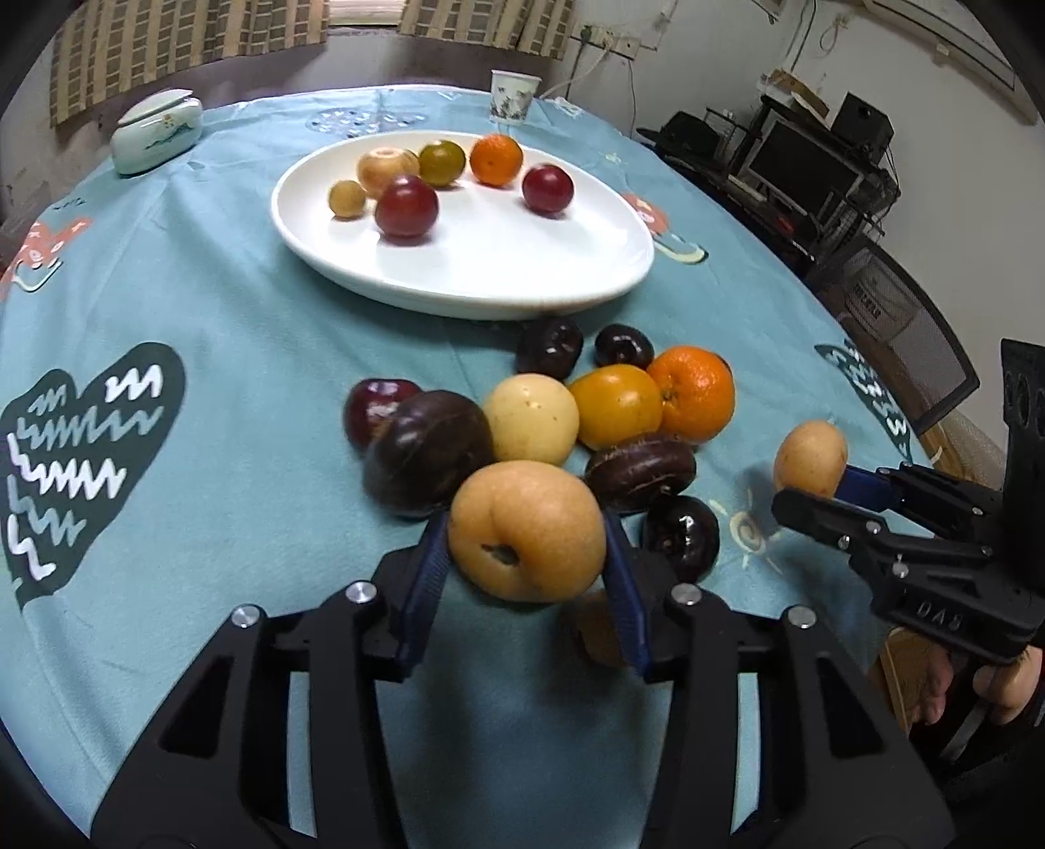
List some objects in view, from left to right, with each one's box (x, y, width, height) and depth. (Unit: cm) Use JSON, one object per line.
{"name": "white plate", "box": [271, 131, 383, 189], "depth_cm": 23.0}
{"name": "pale yellow round fruit", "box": [329, 180, 37, 39], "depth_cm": 20.5}
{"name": "pale yellow round fruit", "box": [357, 147, 62, 52], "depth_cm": 22.4}
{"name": "dark brown chestnut", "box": [363, 390, 131, 127], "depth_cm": 11.3}
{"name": "green round fruit", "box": [418, 140, 48, 48], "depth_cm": 25.2}
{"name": "pale yellow round fruit", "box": [448, 460, 158, 143], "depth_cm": 9.8}
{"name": "pale yellow round fruit", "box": [483, 374, 96, 92], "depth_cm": 13.5}
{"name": "white paper cup", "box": [490, 70, 51, 55], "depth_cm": 43.1}
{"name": "dark brown chestnut", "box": [515, 317, 69, 64], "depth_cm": 17.1}
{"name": "dark brown chestnut", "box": [584, 433, 112, 81], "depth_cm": 13.4}
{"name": "dark brown chestnut", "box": [594, 323, 60, 46], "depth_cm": 19.2}
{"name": "dark brown chestnut", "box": [641, 496, 79, 87], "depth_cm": 13.1}
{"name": "pale yellow round fruit", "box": [773, 420, 75, 78], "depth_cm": 13.5}

